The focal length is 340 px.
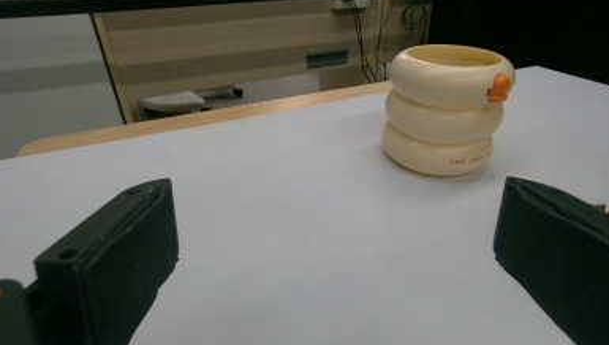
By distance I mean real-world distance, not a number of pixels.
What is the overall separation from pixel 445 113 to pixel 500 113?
52 millimetres

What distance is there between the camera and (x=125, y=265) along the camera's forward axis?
0.067 meters

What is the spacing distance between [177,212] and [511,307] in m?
0.238

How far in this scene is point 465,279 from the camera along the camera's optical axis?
0.216 meters

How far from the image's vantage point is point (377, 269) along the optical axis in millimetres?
223

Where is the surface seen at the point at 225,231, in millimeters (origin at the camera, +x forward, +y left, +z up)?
(254, 59, -44)

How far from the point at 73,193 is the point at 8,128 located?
1.231 meters

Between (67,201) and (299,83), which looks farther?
(299,83)

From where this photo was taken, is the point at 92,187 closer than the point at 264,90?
Yes

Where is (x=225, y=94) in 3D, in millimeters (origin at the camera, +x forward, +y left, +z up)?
(2200, 511, 505)

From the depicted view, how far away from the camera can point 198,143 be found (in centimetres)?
37.7

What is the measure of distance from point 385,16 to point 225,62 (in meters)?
0.777

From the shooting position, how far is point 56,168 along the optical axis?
333 millimetres

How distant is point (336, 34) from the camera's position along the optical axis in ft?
5.086

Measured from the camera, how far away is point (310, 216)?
0.269m

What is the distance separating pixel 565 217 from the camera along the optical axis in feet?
0.239

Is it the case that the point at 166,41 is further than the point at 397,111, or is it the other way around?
the point at 166,41

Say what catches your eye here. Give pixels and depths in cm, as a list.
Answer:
- cream ringed cup (446, 114): 28.0 cm
